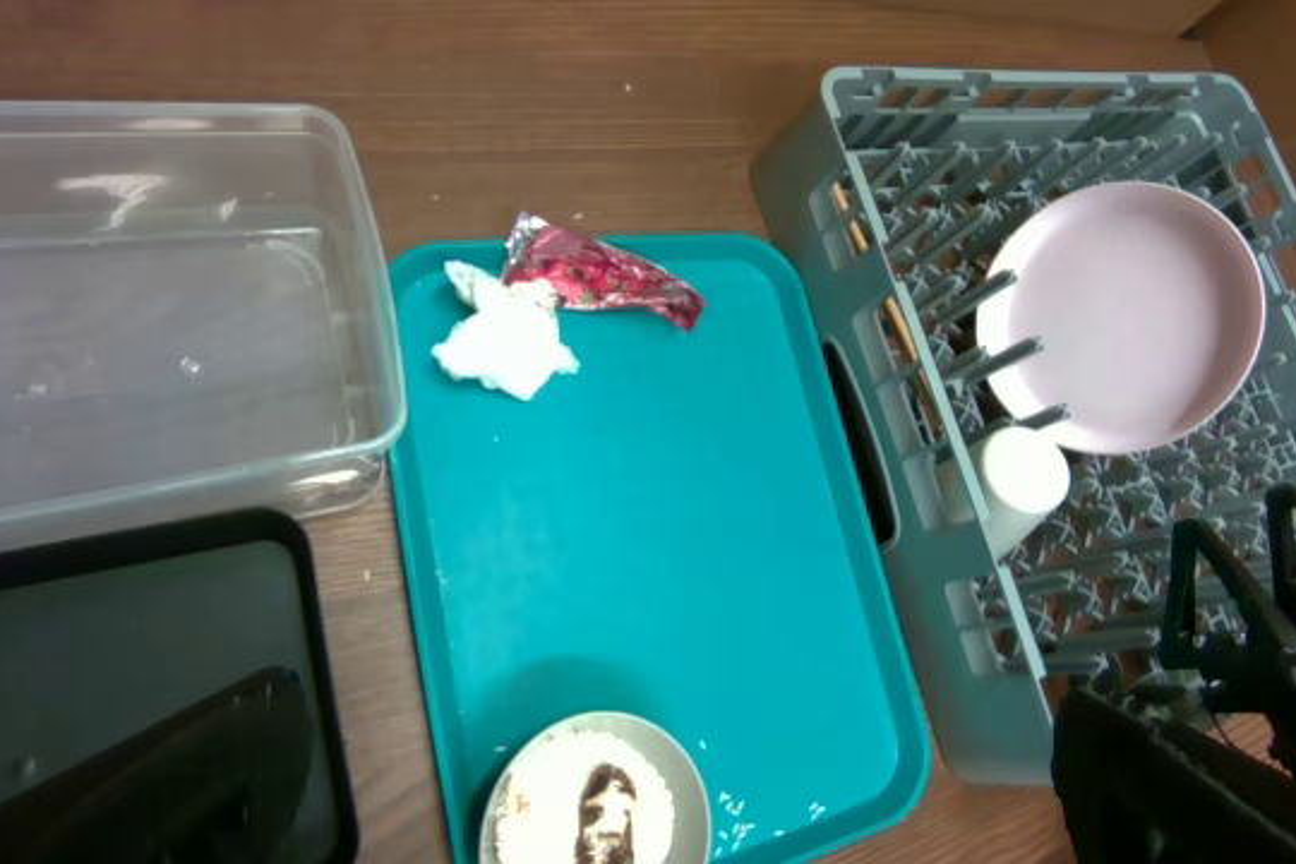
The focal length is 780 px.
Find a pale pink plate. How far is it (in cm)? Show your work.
Location: (1134, 296)
Endpoints: (1120, 183), (1120, 452)
Size in pixels = 452 - 183 = 269 px
Physical size: about 18.1 cm
Distance = focal length * physical size / size in pixels = 780 * 18.1 / 269 = 52.5 cm
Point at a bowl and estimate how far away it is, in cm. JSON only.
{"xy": [627, 728], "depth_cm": 43.6}
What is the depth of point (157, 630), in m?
0.388
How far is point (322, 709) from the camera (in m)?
0.404
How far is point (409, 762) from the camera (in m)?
0.413
